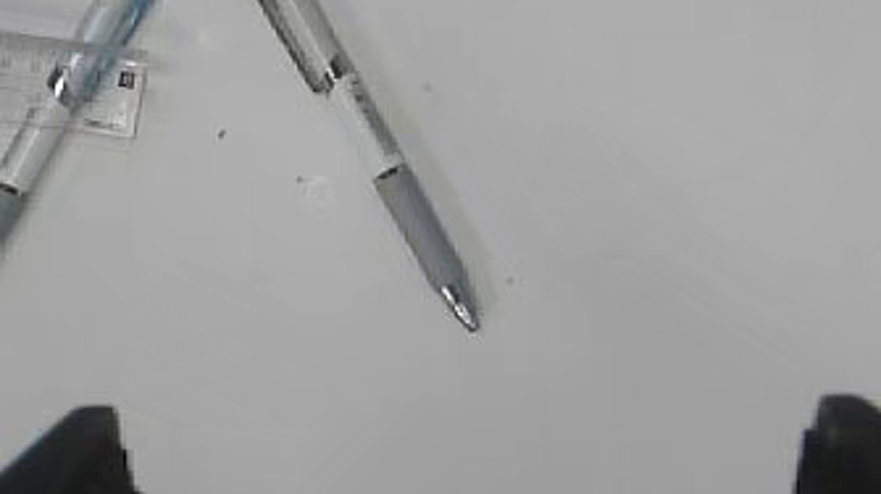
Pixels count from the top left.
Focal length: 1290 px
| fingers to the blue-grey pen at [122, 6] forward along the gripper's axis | 11.9 inches |
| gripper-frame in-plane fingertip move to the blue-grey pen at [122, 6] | Left: 4.0 inches and down: 2.0 inches |
